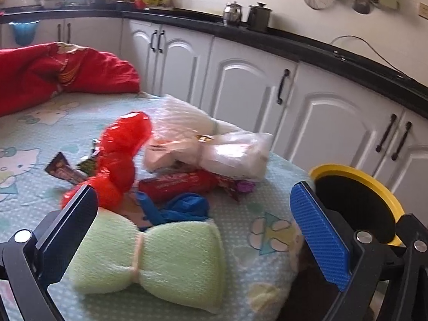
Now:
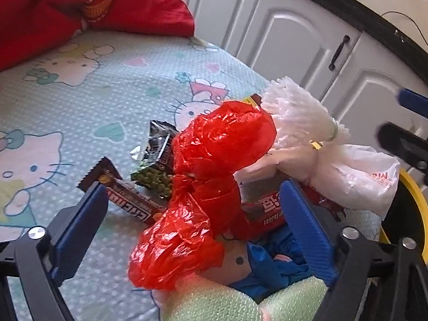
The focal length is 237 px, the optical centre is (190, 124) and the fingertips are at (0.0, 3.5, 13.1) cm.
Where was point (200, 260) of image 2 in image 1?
[102, 198]
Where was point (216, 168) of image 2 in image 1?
[115, 147]
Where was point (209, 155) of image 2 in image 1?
[111, 141]
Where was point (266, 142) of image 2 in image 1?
[149, 130]
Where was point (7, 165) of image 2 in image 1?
[4, 164]
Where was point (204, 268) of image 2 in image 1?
[106, 205]
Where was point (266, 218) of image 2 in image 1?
[158, 184]
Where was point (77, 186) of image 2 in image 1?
[45, 172]
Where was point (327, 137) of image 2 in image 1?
[209, 131]
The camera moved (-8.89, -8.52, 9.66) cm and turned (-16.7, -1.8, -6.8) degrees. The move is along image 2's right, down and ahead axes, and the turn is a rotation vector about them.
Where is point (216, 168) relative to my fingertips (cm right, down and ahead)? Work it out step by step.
In image 1: (115, 147)
Lens distortion: small
Without the rotation = (115, 147) rotated by (16.7, 1.8, 6.8) degrees = (124, 69)
Parallax in y = 69 - 168 = -99 px
Pixels from centre = 69 - 124 = -55 px
Depth = (focal length * move down - pixels from centre * move ahead) / parallax = (237 * (-8.52) - (-55) * 9.66) / (-99) = (-2019.24 - (-531.3)) / (-99) = -1487.94 / (-99) = 15.0 cm
Right of the camera = (x - centre x) * depth / focal length = (216 - 190) * 15.0 / 237 = 1.6 cm
Down from the camera = (y - centre y) * depth / focal length = (168 - 124) * 15.0 / 237 = 2.8 cm
Offset = (right, down, depth) - fingertips = (1.6, 2.8, 15.0) - (0.0, 3.5, 13.1) = (1.6, -0.7, 1.9) cm
Would closing now pinch that exact spot? no
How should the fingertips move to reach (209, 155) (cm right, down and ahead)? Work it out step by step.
In image 1: (111, 141)
Lens distortion: small
Without the rotation = (111, 141) rotated by (16.7, 1.8, 6.8) degrees = (120, 62)
Parallax in y = 62 - 155 = -93 px
Pixels from centre = 62 - 124 = -62 px
Depth = (focal length * move down - pixels from centre * move ahead) / parallax = (237 * (-8.52) - (-62) * 9.66) / (-93) = (-2019.24 - (-598.92)) / (-93) = -1420.32 / (-93) = 15.3 cm
Right of the camera = (x - centre x) * depth / focal length = (209 - 190) * 15.3 / 237 = 1.2 cm
Down from the camera = (y - centre y) * depth / focal length = (155 - 124) * 15.3 / 237 = 2.0 cm
Offset = (right, down, depth) - fingertips = (1.2, 2.0, 15.3) - (0.0, 3.5, 13.1) = (1.2, -1.5, 2.2) cm
Would closing now pinch that exact spot? no
